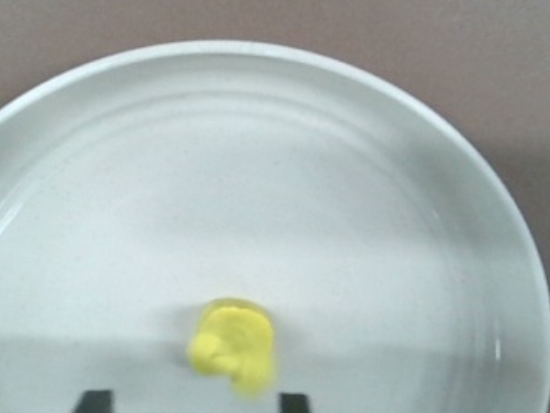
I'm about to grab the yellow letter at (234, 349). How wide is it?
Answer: In reality, the yellow letter at (234, 349) is 28 mm wide.
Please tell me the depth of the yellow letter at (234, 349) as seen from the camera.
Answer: Relative to the camera, the yellow letter at (234, 349) sits at a depth of 203 mm.
